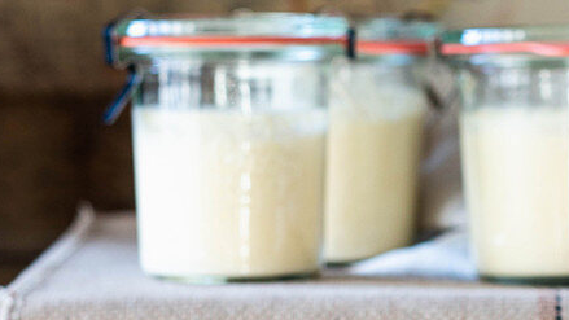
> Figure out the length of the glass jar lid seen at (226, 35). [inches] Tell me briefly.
3 inches, roughly.
